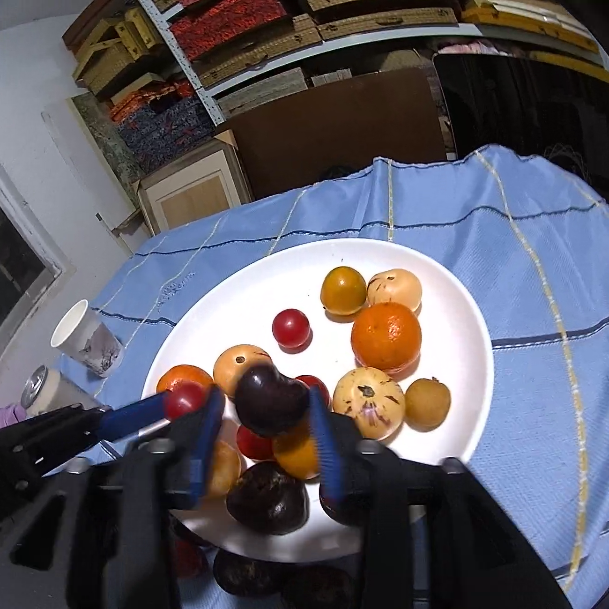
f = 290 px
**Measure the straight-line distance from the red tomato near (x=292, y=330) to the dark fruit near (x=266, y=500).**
approximately 12.2 cm

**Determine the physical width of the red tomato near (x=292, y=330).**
approximately 2.9 cm

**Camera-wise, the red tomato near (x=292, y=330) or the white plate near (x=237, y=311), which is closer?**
the red tomato

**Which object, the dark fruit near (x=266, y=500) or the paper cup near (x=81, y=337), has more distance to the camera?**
the paper cup

